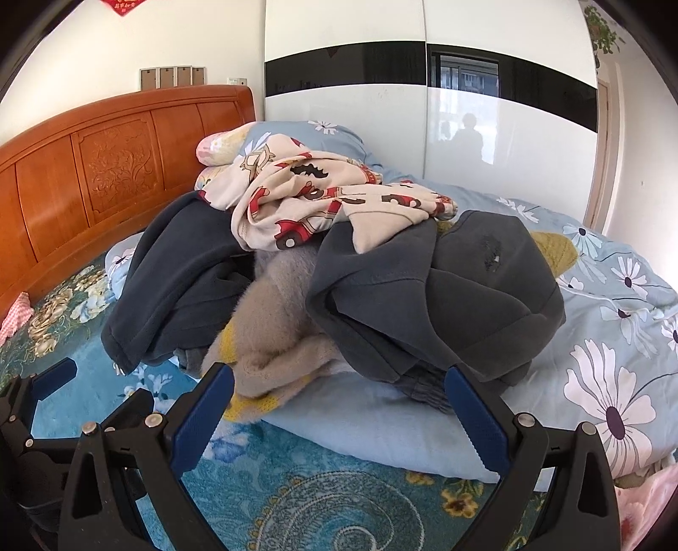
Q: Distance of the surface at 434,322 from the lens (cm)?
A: Roughly 19.1 cm.
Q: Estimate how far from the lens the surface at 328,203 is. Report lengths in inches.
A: I'd estimate 8.3 in.
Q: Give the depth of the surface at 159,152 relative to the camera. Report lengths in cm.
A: Somewhere near 75.8 cm.
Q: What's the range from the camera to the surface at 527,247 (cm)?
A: Roughly 21.3 cm from the viewpoint.
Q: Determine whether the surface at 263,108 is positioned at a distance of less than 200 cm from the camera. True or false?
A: True
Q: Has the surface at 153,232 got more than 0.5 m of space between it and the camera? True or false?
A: False
